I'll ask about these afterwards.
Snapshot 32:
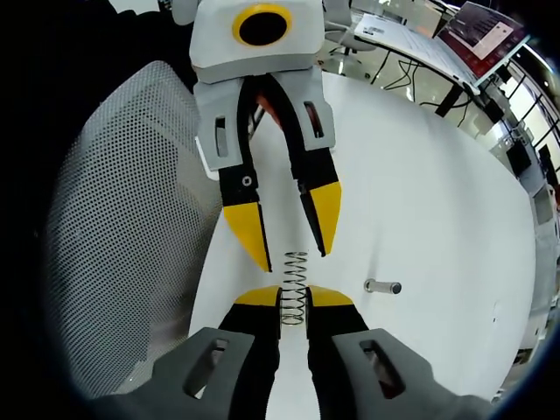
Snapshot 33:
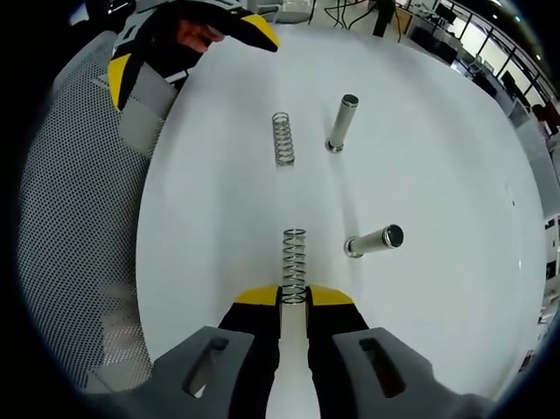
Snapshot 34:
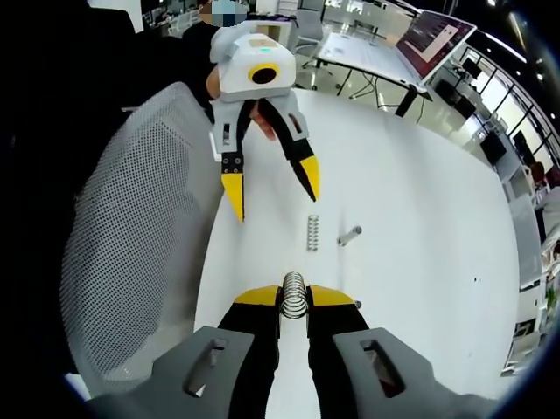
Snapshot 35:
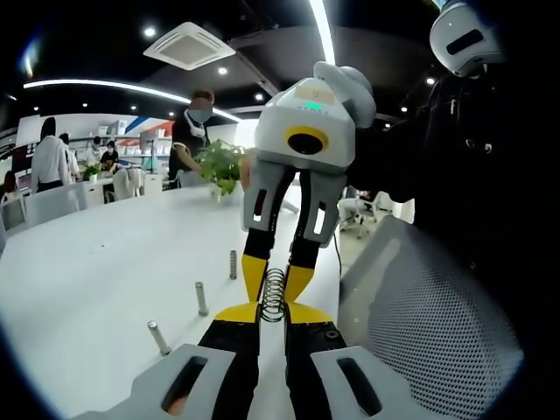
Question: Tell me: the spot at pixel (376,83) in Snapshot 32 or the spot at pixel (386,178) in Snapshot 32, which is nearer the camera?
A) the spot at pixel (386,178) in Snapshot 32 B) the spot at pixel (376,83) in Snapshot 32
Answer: A

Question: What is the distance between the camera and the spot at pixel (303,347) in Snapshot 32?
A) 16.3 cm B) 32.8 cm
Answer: A

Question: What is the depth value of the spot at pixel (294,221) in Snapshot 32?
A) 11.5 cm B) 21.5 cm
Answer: B

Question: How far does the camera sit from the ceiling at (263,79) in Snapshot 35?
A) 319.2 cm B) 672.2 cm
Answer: A

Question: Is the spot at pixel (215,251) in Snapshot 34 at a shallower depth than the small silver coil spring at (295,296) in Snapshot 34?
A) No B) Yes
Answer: A

